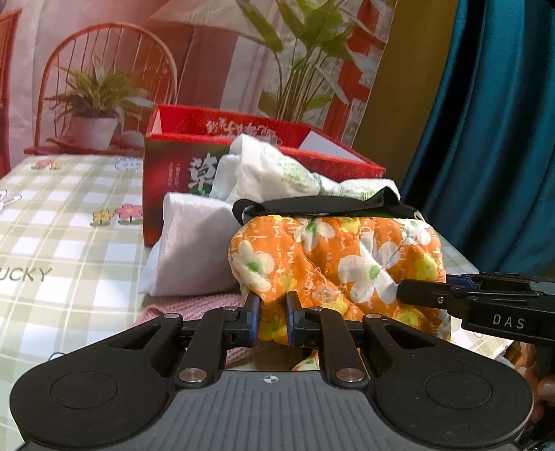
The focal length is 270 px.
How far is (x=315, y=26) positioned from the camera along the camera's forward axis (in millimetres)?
506

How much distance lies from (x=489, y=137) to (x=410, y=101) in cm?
30.4

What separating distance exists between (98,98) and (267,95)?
1.384 feet

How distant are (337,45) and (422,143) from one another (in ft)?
1.406

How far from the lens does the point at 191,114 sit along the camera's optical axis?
15.68 inches

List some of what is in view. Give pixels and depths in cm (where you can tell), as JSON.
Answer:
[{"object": "open red cardboard box", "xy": [179, 156], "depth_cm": 22.9}, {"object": "teal curtain", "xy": [490, 135]}, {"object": "white pouch", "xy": [194, 242], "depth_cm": 18.5}]

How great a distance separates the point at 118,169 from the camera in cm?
40.9

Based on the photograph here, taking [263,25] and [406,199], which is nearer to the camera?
[263,25]

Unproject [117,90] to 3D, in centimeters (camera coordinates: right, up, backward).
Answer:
(-37.5, 32.1, -48.3)

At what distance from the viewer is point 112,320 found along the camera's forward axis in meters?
0.178

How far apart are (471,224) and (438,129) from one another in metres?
0.339

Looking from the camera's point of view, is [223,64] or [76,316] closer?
[76,316]

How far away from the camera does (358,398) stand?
4.8 cm

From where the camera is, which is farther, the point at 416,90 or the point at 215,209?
the point at 416,90

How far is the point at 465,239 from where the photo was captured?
577 mm

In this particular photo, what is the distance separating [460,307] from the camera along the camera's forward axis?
0.405 ft

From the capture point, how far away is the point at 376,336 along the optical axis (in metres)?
0.075

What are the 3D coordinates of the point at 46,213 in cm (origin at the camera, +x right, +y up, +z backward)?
(-30.6, 1.8, -25.2)
